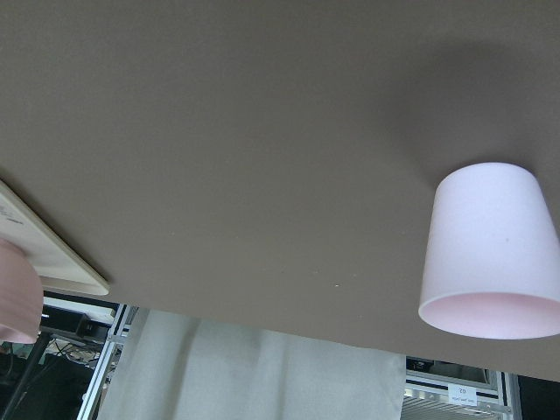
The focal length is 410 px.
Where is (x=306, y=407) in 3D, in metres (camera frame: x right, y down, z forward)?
(0.071, 0.529, 1.104)

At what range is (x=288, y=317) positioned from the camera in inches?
22.58

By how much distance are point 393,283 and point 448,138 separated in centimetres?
21.8

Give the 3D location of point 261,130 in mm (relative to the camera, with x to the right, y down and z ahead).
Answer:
(-12, -49, 244)

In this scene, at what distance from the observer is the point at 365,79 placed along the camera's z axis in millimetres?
199

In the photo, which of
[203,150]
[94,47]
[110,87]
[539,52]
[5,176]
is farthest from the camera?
[5,176]

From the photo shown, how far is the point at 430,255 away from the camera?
9.02 inches

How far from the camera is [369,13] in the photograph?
6.69 inches

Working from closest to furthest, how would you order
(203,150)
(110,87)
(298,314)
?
(110,87) → (203,150) → (298,314)

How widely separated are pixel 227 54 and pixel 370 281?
284mm

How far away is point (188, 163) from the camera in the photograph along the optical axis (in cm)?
28.6

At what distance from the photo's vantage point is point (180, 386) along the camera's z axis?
113.7 cm

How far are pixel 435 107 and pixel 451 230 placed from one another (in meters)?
0.066

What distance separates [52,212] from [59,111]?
17.1cm

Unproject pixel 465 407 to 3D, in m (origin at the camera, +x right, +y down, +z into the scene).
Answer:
(0.541, 0.571, 1.188)

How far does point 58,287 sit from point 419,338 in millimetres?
520

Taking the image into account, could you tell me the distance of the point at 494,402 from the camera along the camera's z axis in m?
1.163

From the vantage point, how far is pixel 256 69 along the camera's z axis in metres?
0.205

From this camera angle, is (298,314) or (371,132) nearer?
(371,132)

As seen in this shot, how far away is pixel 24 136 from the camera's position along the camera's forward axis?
0.962 ft

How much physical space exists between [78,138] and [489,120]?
26.0cm

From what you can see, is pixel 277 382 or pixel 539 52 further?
pixel 277 382

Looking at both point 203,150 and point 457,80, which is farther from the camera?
point 203,150
